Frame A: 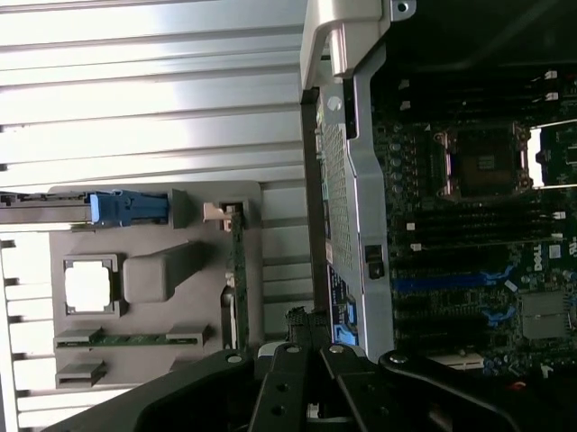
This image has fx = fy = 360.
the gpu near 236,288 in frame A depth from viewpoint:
29.4 centimetres
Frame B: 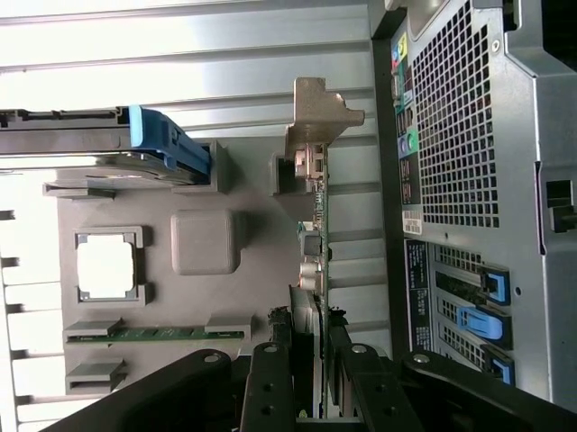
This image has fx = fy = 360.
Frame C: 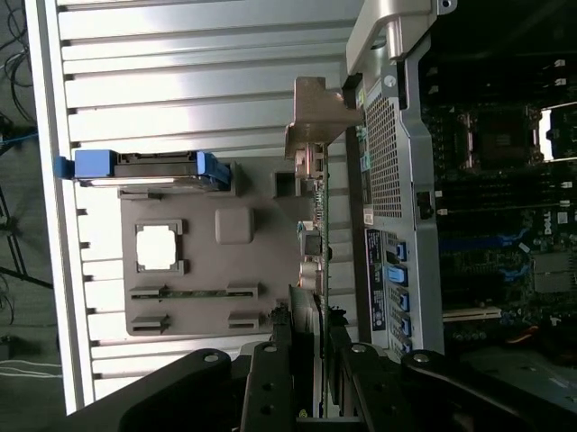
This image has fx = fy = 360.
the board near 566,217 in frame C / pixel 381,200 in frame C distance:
24.8 centimetres
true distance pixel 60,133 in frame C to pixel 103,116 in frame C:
5.5 centimetres
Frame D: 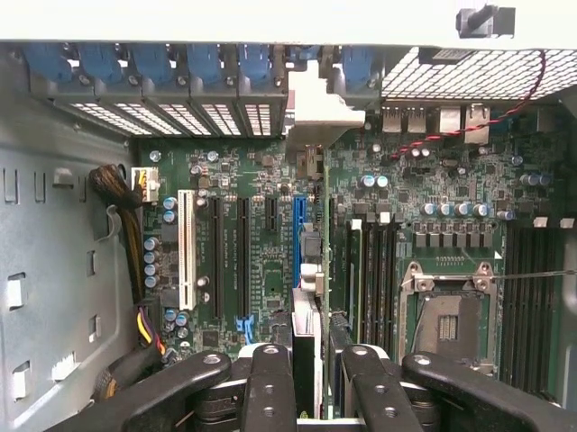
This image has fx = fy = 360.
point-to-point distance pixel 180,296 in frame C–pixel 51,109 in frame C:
27.2 centimetres
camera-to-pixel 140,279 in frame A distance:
22.5 centimetres
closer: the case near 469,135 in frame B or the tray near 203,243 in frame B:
The tray
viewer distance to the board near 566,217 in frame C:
40.9 centimetres
